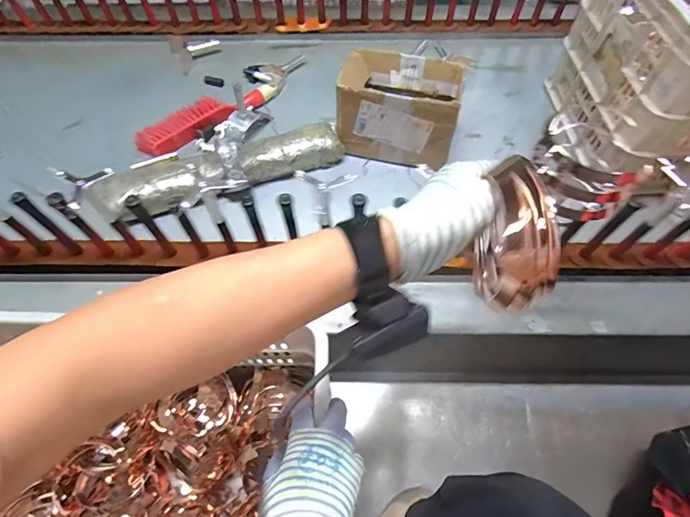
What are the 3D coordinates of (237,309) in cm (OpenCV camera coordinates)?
(-6.9, 3.3, 25.9)

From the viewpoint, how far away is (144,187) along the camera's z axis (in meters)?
0.69

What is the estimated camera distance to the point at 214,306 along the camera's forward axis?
0.25m

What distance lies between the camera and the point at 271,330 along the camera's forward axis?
0.28m

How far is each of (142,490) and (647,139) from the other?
937 mm

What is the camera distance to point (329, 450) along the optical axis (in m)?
0.41

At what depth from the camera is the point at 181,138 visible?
78.1cm

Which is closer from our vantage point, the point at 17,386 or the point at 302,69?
the point at 17,386

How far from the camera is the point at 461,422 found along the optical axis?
68.8cm

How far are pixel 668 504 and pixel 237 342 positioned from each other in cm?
59.9

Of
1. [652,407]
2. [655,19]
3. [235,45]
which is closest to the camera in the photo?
[655,19]

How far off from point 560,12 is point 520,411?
2.872 feet

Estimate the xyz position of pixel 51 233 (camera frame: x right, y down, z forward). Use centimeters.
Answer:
(-46.4, -4.0, 63.7)

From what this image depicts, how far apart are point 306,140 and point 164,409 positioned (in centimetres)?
49.4

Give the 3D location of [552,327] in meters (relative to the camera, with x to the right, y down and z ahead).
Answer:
(0.307, 0.102, 0.596)

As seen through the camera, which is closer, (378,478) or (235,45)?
(378,478)

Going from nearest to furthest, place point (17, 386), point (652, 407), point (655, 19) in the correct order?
point (17, 386)
point (655, 19)
point (652, 407)

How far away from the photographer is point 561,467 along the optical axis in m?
0.64

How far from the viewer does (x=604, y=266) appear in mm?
619

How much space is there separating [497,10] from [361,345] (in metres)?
0.96

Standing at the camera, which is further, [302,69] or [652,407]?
[302,69]

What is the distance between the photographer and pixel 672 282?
628 mm

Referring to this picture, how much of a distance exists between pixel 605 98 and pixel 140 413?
926 millimetres
